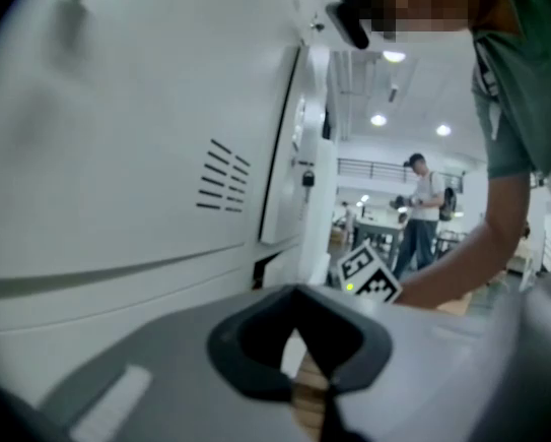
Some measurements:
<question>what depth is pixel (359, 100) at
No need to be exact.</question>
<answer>367 centimeters or so.</answer>
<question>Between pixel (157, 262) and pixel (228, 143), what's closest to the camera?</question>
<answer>The nearer one is pixel (157, 262).</answer>
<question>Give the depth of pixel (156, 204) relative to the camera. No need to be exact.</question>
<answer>It's about 9 centimeters away.</answer>
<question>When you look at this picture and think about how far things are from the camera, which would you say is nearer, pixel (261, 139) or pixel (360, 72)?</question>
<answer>That would be pixel (261, 139).</answer>
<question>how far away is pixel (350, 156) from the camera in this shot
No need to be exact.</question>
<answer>Close to 560 centimeters.</answer>
